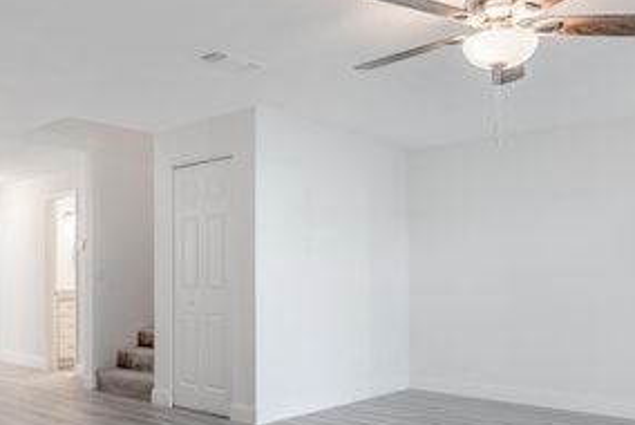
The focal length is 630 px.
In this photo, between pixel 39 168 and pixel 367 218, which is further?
pixel 39 168

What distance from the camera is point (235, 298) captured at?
5.15 metres

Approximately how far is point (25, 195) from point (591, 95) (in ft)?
23.2

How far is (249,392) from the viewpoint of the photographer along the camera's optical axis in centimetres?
495

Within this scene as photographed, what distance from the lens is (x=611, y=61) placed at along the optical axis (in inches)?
168

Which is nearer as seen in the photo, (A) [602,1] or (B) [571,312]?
(A) [602,1]

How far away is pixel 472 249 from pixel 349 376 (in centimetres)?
181

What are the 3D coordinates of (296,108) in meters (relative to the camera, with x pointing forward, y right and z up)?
(5.27, -0.20, 0.83)

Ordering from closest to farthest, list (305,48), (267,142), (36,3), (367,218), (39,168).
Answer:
(36,3) < (305,48) < (267,142) < (367,218) < (39,168)

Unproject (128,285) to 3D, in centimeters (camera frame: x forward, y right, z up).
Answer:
(704, -218, -84)

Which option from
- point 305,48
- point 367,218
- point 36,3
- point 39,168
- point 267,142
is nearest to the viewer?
point 36,3

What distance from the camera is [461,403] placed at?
5.93 m

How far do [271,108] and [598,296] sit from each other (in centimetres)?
330

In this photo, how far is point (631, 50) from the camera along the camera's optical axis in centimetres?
408

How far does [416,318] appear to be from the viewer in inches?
267

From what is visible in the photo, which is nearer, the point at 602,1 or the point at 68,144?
the point at 602,1

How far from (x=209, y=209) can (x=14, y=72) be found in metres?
1.95

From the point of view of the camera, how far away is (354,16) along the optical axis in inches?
135

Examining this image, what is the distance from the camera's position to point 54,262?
810 centimetres

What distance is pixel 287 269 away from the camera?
210 inches

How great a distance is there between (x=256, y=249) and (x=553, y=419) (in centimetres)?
288

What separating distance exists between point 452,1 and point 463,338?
3.99m

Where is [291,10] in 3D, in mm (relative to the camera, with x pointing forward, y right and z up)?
(3321, -146, 1010)
